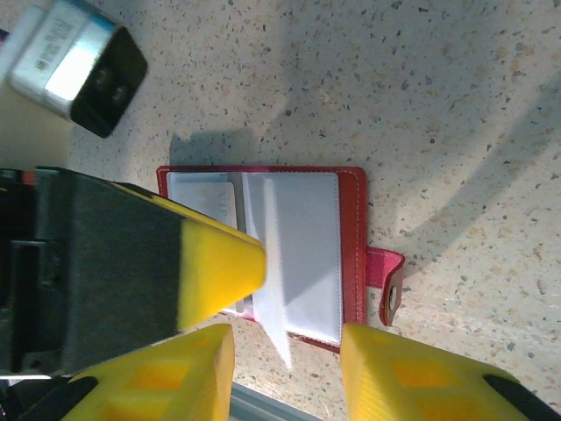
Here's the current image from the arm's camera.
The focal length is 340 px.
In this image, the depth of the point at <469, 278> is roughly 15.2 cm.
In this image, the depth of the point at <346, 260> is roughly 17.9 cm.
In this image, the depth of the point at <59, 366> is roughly 10.2 cm.
